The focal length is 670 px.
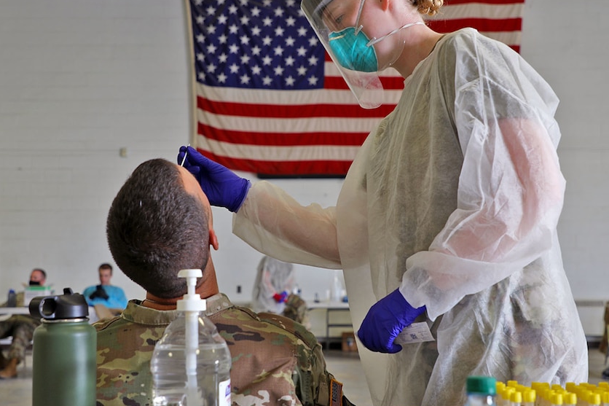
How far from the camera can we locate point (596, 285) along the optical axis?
7795 millimetres

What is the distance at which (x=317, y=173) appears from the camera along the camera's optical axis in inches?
312

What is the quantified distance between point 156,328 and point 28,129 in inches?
300

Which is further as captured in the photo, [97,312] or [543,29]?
[543,29]

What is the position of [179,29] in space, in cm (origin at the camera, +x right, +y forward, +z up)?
(-150, 817, 209)

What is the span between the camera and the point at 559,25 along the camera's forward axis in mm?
7973

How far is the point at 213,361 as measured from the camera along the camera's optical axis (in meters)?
0.93

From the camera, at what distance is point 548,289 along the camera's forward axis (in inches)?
48.7

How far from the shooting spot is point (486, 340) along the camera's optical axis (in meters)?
1.21

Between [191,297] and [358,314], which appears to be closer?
[191,297]

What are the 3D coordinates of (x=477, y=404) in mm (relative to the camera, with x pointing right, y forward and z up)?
(189, 732, -220)

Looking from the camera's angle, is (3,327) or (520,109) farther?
(3,327)

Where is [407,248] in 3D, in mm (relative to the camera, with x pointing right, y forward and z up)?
(205, 1334, -91)

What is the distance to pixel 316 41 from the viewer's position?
7909 millimetres

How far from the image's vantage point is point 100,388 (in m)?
1.21

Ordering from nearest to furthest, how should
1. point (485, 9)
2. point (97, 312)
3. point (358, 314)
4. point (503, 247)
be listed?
point (503, 247) < point (358, 314) < point (97, 312) < point (485, 9)

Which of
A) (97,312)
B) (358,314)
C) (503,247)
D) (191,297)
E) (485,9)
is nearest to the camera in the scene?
(191,297)

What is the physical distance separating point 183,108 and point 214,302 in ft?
23.1

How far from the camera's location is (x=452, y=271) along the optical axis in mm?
1125

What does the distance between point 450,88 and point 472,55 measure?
7 centimetres

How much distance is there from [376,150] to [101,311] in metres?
5.34

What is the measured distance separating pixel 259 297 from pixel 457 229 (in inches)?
240

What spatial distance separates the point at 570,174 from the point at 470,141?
24.1 ft
